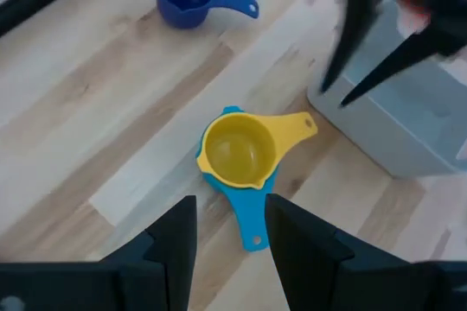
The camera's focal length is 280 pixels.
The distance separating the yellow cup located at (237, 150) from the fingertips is 23 centimeters.
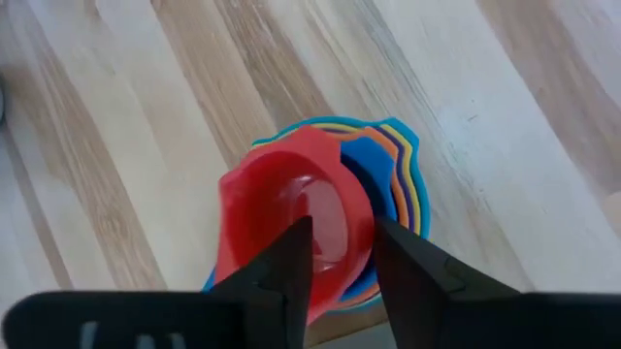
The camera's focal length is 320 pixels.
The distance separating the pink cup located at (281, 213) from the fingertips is 3 centimeters.
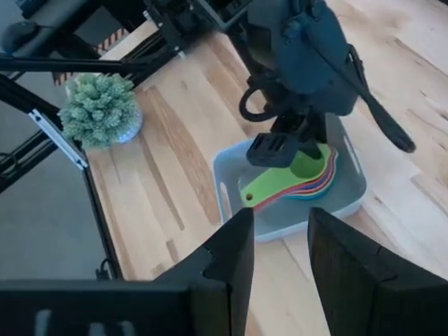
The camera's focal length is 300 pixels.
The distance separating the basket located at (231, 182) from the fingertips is 36 centimeters.
